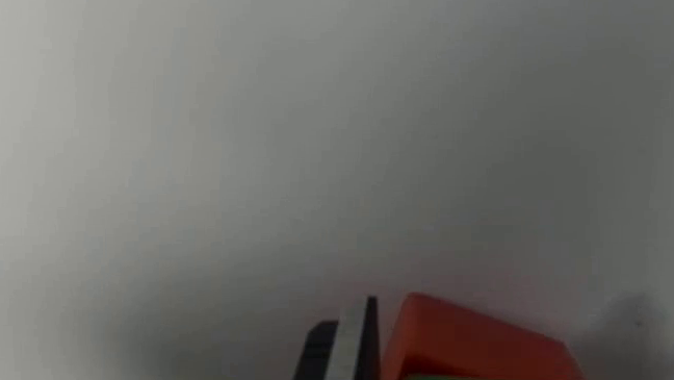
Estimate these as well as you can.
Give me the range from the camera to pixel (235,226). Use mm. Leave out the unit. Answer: 206
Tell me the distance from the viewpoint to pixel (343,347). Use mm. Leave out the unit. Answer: 136
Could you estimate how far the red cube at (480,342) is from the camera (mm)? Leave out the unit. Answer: 184
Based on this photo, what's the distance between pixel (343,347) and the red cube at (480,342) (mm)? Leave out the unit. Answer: 61
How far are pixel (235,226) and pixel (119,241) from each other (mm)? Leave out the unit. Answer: 33
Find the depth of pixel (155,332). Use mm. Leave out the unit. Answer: 214
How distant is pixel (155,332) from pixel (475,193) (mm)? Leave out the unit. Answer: 102
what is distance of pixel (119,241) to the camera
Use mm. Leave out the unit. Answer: 210
